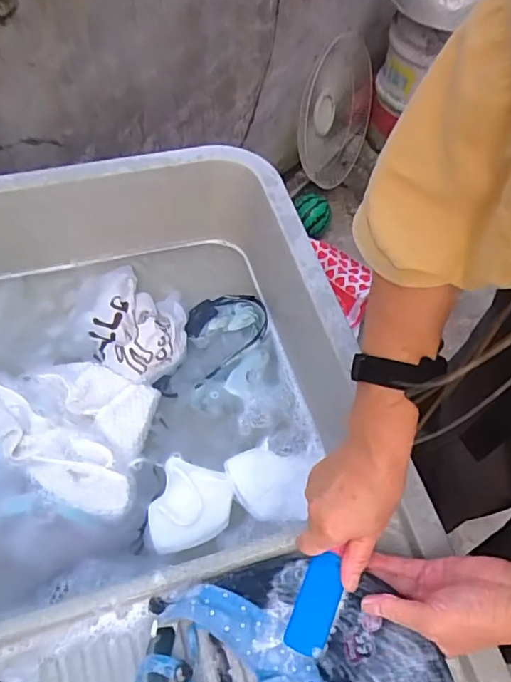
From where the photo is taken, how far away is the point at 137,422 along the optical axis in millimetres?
664

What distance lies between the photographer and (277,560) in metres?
0.47

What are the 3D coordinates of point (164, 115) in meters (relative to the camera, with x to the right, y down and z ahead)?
(-0.219, -0.526, 1.304)

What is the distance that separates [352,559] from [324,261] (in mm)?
1335

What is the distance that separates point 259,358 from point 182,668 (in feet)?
1.32

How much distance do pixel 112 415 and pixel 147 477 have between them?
0.09m

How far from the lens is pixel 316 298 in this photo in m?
0.61

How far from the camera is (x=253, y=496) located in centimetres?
62.2

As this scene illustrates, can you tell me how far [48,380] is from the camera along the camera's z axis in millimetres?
688

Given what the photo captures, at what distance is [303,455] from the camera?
25.74 inches

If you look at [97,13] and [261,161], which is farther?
[97,13]

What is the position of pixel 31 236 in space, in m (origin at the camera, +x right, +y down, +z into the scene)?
(-0.315, -0.143, 0.755)

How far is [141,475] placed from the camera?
0.63 m

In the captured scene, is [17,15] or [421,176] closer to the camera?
[421,176]

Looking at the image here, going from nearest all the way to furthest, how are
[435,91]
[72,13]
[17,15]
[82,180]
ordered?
[435,91] → [82,180] → [17,15] → [72,13]

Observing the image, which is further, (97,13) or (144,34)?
(144,34)

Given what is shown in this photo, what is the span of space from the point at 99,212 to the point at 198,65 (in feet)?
2.44

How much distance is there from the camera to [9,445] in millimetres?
612

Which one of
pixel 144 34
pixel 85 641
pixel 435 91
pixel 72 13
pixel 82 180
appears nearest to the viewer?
pixel 435 91

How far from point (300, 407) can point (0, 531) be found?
382 millimetres

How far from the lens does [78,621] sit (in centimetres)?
45.8

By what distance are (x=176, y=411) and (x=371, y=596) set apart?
35.1 centimetres

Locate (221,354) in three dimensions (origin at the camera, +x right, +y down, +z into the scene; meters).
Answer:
(-0.048, 0.022, 0.738)
